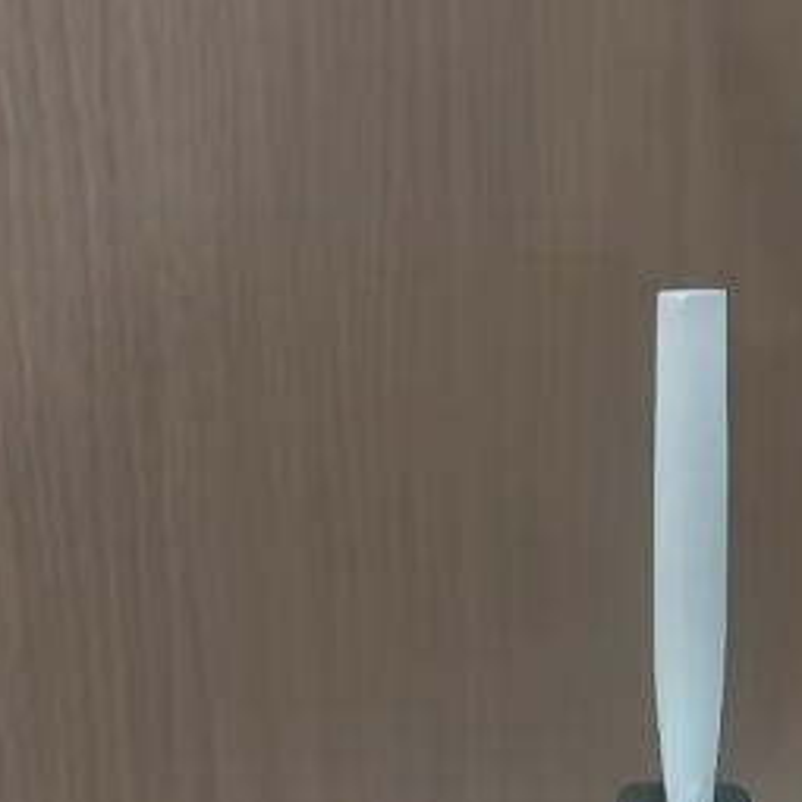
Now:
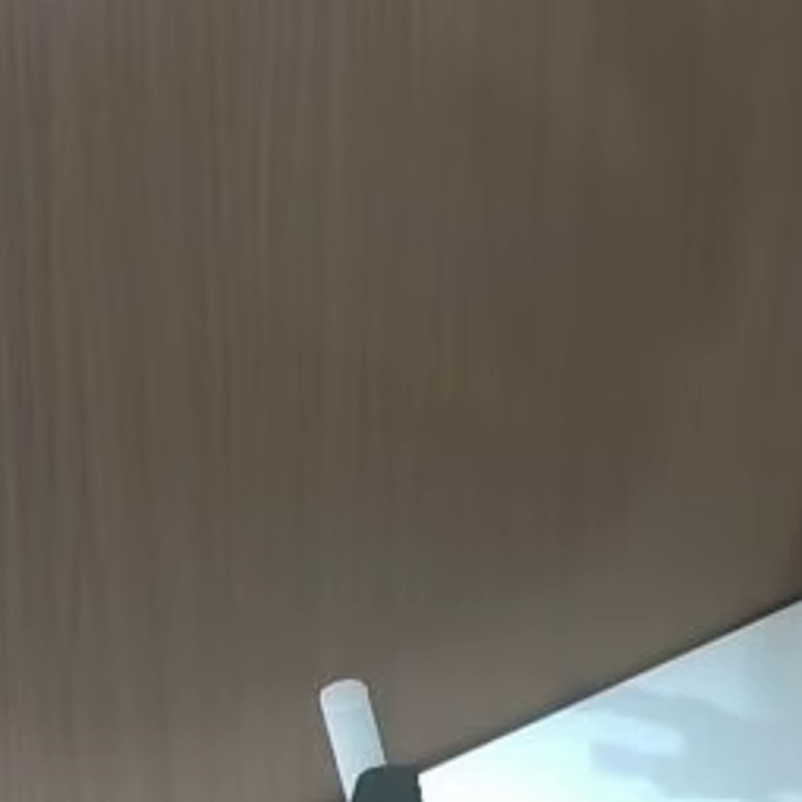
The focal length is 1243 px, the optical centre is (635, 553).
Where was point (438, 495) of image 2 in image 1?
[584, 721]
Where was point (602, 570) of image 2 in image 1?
[759, 774]
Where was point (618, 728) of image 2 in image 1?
out of view
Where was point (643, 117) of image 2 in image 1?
[782, 290]
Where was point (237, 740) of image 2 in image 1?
out of view
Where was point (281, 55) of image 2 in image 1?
[403, 278]
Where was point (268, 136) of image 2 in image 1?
[393, 367]
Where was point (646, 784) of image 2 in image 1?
out of view
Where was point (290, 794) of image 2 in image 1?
out of view
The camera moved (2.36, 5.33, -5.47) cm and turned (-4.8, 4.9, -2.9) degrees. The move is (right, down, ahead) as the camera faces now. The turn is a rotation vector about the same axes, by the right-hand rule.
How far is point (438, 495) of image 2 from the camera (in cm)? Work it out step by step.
Match in image 1: (584, 721)
Lens distortion: small
With the camera's turn undone = (584, 721) rotated by (4.8, -4.9, 2.9) degrees = (472, 611)
Disparity in y = 611 - 495 = 116 px
Pixels from centre = 611 - 553 = 58 px
Depth = (focal length · move down - pixels from centre · move ahead) / disparity = (1243 · 5.33 - 58 · (-5.47)) / 116 = (6625.19 - (-317.26)) / 116 = 6942.45 / 116 = 59.8 cm
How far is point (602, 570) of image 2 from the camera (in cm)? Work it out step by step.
Match in image 1: (759, 774)
Lens distortion: small
With the camera's turn undone = (759, 774) rotated by (4.8, -4.9, 2.9) degrees = (643, 670)
Disparity in y = 670 - 570 = 100 px
Pixels from centre = 670 - 553 = 117 px
Depth = (focal length · move down - pixels from centre · move ahead) / disparity = (1243 · 5.33 - 117 · (-5.47)) / 100 = (6625.19 - (-639.99)) / 100 = 7265.18 / 100 = 72.7 cm
